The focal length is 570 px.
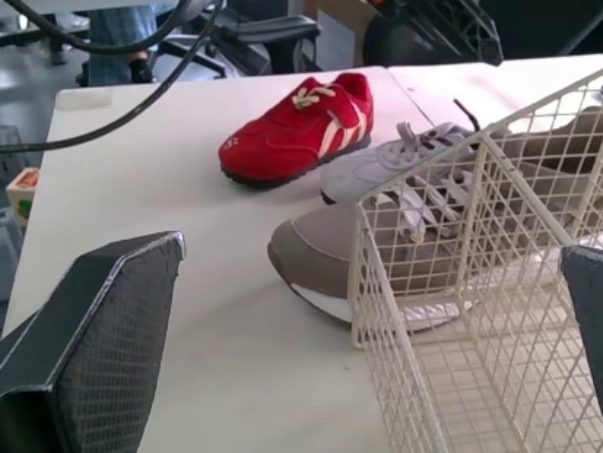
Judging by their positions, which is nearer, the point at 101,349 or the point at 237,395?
the point at 101,349

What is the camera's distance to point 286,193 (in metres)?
0.491

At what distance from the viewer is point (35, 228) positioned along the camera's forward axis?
453mm

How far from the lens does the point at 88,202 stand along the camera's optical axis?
47.9 centimetres

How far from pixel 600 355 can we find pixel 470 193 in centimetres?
23.0

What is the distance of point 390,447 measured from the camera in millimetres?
298

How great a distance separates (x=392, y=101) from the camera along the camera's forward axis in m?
0.636

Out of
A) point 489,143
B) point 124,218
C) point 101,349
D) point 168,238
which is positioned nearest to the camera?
point 101,349

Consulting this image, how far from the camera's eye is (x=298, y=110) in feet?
1.678

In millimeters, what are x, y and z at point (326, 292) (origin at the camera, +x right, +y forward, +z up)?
(15, 343, -39)

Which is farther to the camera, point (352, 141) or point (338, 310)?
point (352, 141)

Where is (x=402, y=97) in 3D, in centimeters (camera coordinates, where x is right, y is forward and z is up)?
(11.4, 64.7, 14.7)

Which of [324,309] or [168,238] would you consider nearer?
[168,238]

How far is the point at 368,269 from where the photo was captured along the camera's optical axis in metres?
0.305

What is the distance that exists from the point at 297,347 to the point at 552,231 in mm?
187

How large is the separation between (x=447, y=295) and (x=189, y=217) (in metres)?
0.216

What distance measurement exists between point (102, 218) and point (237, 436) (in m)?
0.232

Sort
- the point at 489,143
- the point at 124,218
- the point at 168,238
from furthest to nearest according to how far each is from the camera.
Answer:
the point at 124,218
the point at 489,143
the point at 168,238

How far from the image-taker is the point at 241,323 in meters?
0.370

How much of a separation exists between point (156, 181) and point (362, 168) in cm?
18.0

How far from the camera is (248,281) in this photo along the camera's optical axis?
401mm

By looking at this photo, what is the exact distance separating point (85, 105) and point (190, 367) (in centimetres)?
38.3

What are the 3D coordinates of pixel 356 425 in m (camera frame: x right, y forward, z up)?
(0.030, 0.309, -0.108)
